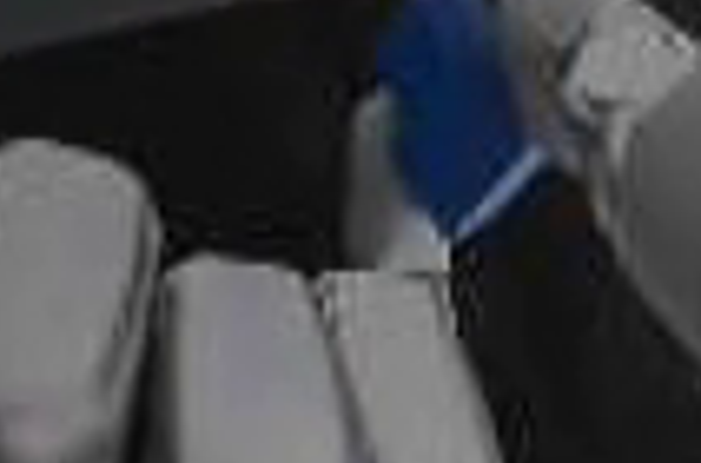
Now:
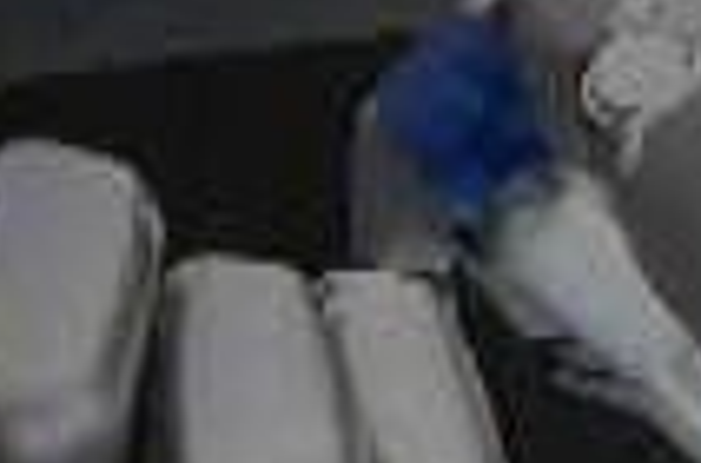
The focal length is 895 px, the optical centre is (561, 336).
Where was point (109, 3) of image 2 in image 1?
out of view
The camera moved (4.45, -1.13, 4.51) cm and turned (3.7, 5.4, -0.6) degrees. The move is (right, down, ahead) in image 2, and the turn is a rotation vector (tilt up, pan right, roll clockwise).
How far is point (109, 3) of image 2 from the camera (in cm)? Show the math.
In image 1: out of view, so can't triangulate
Depth by eye: about 35.1 cm
